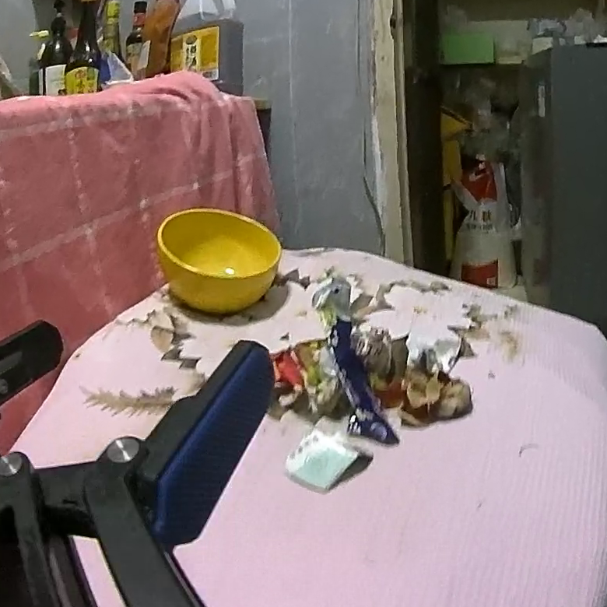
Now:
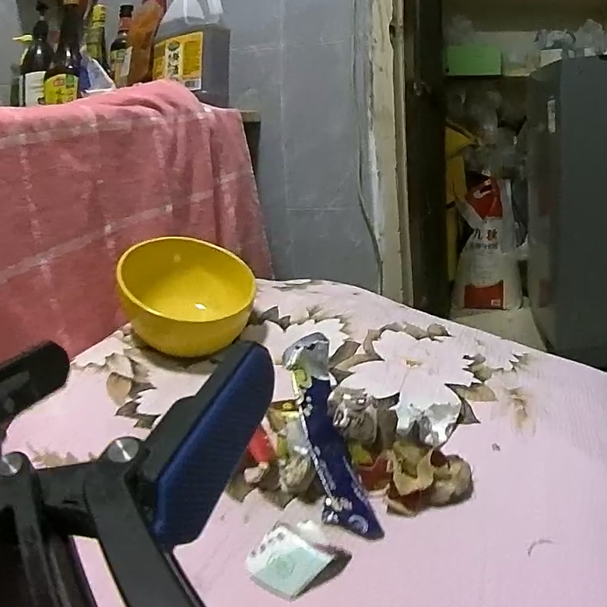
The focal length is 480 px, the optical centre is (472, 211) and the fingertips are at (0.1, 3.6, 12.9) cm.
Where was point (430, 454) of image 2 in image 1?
[437, 375]
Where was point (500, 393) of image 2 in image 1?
[494, 334]
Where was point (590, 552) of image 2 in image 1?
[570, 454]
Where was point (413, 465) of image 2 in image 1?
[423, 386]
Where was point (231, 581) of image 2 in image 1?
[270, 482]
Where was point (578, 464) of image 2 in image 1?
[561, 389]
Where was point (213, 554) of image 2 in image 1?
[254, 463]
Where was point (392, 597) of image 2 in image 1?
[406, 492]
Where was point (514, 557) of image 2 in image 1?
[507, 458]
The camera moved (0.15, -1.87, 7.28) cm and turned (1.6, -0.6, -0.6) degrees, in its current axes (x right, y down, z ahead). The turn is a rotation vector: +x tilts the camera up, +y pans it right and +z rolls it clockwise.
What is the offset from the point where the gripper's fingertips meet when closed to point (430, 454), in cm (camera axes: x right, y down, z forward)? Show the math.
Same point in image 1: (437, 375)
Lens distortion: too large to triangulate
Depth ≈ 27.6 cm
Right of the camera ≈ -2.6 cm
Down from the camera ≈ 15.4 cm
From the fingertips = (right, down, depth) - fingertips = (-2.6, 15.4, 27.6) - (0.1, 3.6, 12.9) = (-2.7, 11.8, 14.7) cm
Between the fingers? no
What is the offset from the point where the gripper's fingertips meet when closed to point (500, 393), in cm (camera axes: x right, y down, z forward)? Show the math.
Same point in image 1: (494, 334)
Lens distortion: too large to triangulate
Depth ≈ 37.0 cm
Right of the camera ≈ 2.3 cm
Down from the camera ≈ 14.8 cm
From the fingertips = (right, down, depth) - fingertips = (2.3, 14.8, 37.0) - (0.1, 3.6, 12.9) = (2.2, 11.2, 24.1) cm
Between the fingers? no
